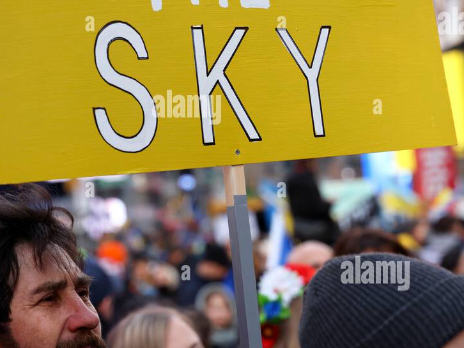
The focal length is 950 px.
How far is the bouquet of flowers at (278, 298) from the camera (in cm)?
445.7
